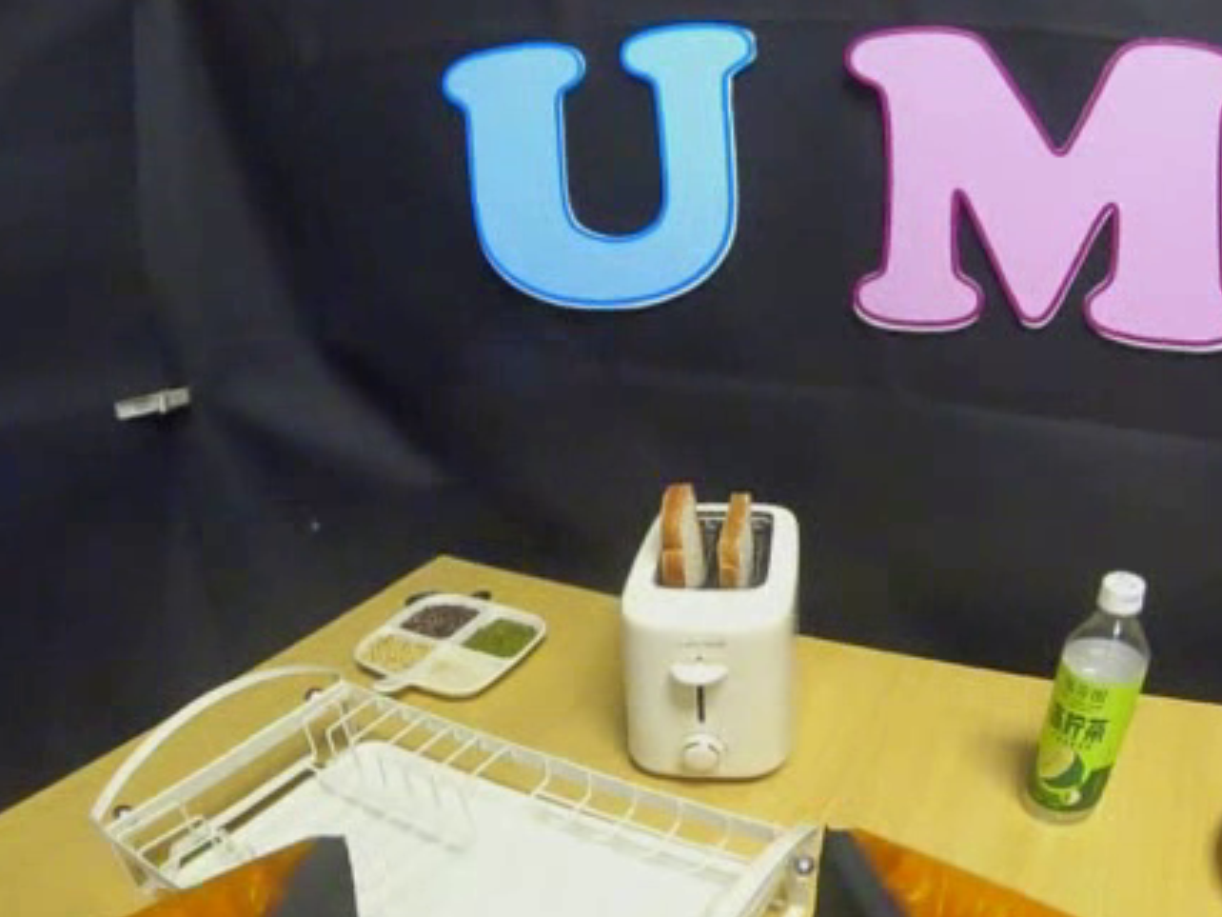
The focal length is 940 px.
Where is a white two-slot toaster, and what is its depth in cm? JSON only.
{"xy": [709, 655], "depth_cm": 61.3}
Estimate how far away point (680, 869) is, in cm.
54.9
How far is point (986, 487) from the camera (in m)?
0.791
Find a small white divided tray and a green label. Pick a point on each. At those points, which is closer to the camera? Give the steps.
Small white divided tray: at (449, 644), depth ≈ 85.0 cm
Green label: at (1092, 704), depth ≈ 53.2 cm
Compare the depths: 53.2 < 85.0
Closer: green label
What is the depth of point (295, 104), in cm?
94.5
